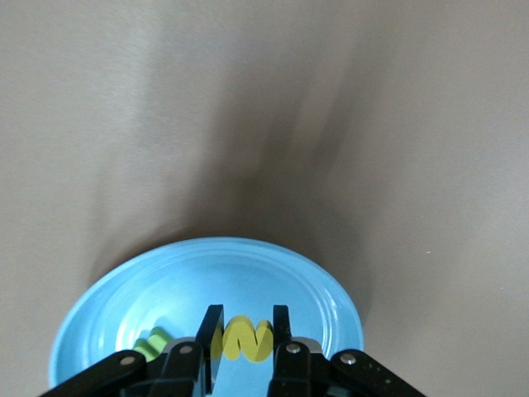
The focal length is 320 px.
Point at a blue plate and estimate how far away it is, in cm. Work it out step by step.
Pixel: (166, 287)
Edges: (65, 319), (343, 289)
Span in pixels = √((343 - 65)² + (319 - 289)²) = 280 px
True span ≈ 16.1 cm
Distance from the camera = focal length × true span / span in pixels = 320 × 16.1 / 280 = 18.4 cm
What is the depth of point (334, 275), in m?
0.224
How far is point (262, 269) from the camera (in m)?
0.202
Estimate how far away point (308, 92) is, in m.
0.181
